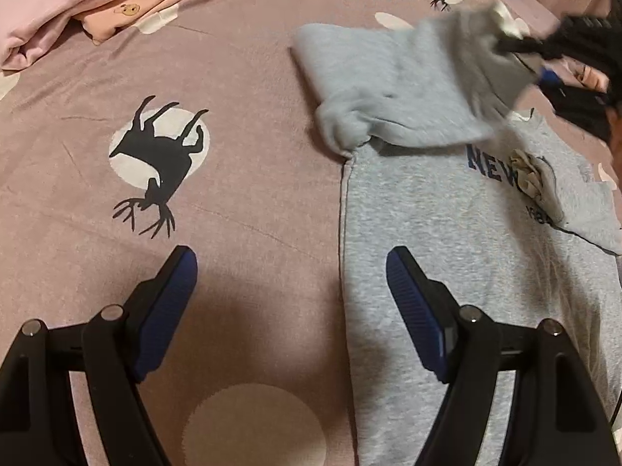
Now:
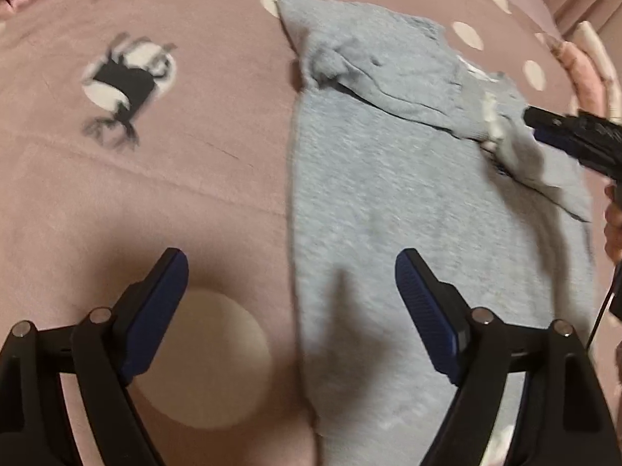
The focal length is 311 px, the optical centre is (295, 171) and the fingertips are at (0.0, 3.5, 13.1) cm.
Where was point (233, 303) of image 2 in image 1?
[286, 394]
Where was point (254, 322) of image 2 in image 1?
[309, 410]
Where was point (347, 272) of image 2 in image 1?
[398, 354]
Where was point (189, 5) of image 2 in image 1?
[216, 60]
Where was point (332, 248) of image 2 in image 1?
[386, 333]
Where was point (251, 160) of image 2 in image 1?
[297, 243]
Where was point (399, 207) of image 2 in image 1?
[448, 279]
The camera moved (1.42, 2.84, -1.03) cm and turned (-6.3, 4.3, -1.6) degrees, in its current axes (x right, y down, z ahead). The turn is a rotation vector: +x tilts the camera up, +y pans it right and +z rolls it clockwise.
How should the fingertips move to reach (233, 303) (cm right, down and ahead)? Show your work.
Same point in image 1: (286, 394)
Lens distortion: too large to triangulate
Depth ≈ 14.1 cm
Right of the camera ≈ -3.1 cm
Down from the camera ≈ 6.5 cm
Offset = (right, down, depth) - fingertips = (-3.1, 6.5, 14.1) - (0.0, 3.5, 13.1) = (-3.1, 3.0, 1.0) cm
Between the fingers? no
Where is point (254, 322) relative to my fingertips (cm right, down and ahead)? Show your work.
Same point in image 1: (309, 410)
Lens distortion: too large to triangulate
Depth ≈ 13.9 cm
Right of the camera ≈ -2.0 cm
Down from the camera ≈ 7.5 cm
Offset = (right, down, depth) - fingertips = (-2.0, 7.5, 13.9) - (0.0, 3.5, 13.1) = (-2.0, 4.0, 0.8) cm
Between the fingers? no
